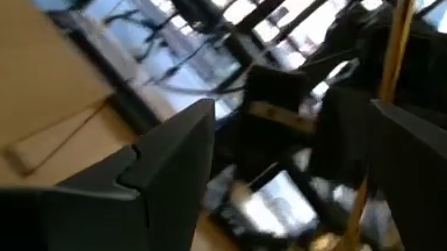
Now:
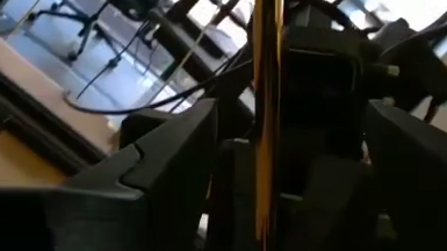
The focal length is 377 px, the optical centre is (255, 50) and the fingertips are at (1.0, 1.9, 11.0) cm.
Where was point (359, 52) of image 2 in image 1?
[438, 37]
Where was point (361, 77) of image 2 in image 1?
[439, 56]
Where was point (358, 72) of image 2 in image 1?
[436, 52]
